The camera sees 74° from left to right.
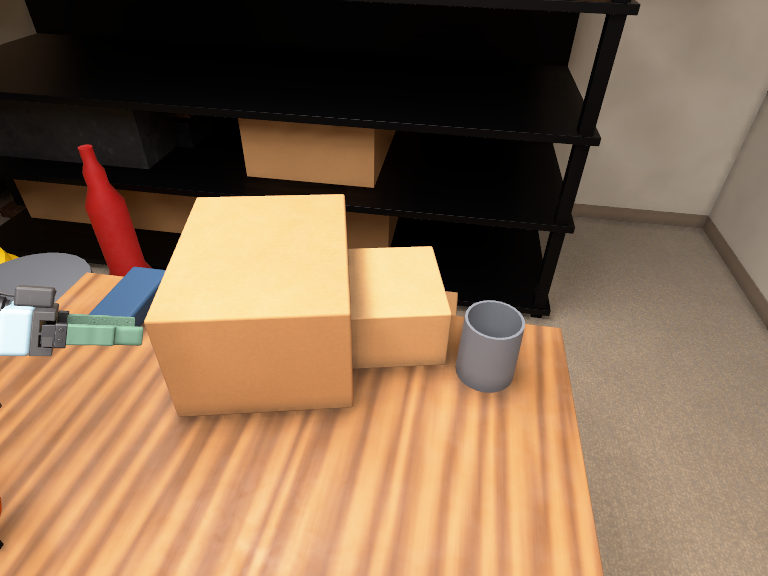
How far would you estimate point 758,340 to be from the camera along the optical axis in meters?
2.160

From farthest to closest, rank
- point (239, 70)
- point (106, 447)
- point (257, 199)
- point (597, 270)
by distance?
1. point (597, 270)
2. point (239, 70)
3. point (257, 199)
4. point (106, 447)

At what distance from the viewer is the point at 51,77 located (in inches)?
83.59

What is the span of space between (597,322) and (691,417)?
53.5 cm

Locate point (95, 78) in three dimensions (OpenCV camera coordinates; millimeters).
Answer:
(-1205, -875, 2125)

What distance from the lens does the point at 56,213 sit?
8.632ft

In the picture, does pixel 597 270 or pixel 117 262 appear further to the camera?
pixel 597 270

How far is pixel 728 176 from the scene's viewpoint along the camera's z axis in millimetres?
2677

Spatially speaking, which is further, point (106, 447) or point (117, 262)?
point (117, 262)

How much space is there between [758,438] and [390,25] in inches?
90.13

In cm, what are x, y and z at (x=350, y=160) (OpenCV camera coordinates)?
(-13.5, -51.4, 205.1)

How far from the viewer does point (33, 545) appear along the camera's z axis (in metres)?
0.697

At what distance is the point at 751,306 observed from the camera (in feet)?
7.674

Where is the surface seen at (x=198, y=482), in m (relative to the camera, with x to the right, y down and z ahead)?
(-0.283, 0.296, 0.775)

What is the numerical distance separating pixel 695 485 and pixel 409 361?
1254 millimetres

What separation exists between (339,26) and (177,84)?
0.863 metres

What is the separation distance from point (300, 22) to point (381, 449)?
2321 mm

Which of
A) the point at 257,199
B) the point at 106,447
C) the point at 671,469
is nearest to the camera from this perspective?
the point at 106,447

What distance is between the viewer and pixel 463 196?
2110 mm

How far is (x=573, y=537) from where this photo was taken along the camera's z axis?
28.35 inches

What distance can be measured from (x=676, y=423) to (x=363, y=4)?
7.309 feet

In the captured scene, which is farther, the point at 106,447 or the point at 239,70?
the point at 239,70

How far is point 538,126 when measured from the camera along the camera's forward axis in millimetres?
1790
